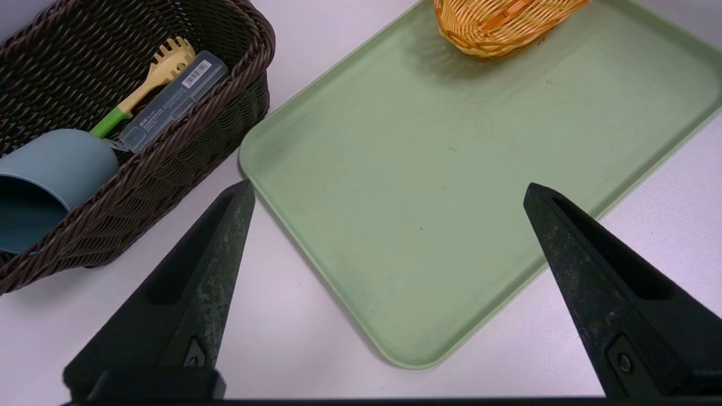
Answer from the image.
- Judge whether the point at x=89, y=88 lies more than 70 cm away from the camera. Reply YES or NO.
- NO
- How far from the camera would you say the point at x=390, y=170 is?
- 33.1 cm
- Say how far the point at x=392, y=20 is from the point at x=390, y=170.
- 16.8 cm
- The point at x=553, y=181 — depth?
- 30.3 cm
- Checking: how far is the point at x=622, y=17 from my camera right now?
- 34.5 cm
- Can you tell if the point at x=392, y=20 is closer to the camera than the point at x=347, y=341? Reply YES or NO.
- NO
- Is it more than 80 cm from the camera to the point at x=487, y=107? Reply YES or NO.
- NO
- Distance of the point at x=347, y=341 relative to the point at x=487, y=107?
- 24.1 cm
